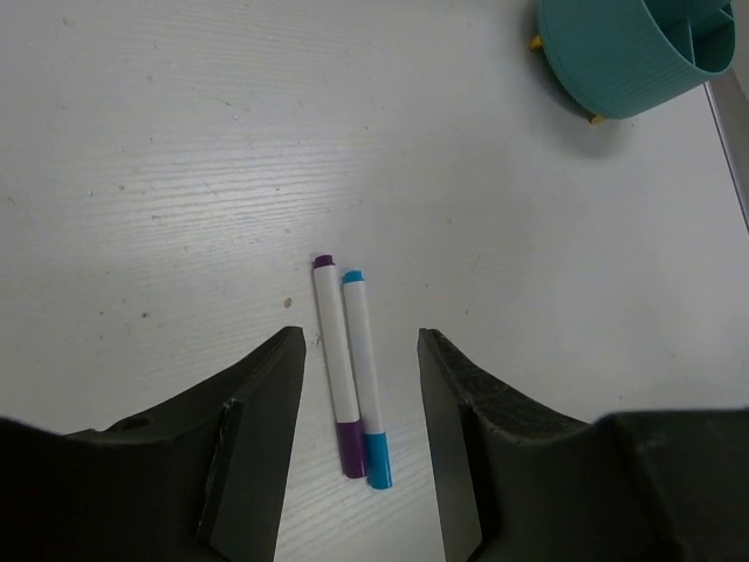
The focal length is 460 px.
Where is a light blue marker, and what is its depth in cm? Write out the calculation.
Location: (355, 293)
Edges: (351, 271), (381, 489)
Apparent span = √((381 - 351)² + (489 - 271)²) = 220 px
True span ≈ 12.1 cm
Distance = focal length × true span / apparent span = 460 × 12.1 / 220 = 25.3 cm
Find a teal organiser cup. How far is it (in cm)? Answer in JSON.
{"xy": [623, 55], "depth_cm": 33.3}
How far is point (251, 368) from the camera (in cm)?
10.5
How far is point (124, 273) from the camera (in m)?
0.213
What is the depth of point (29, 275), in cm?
19.5
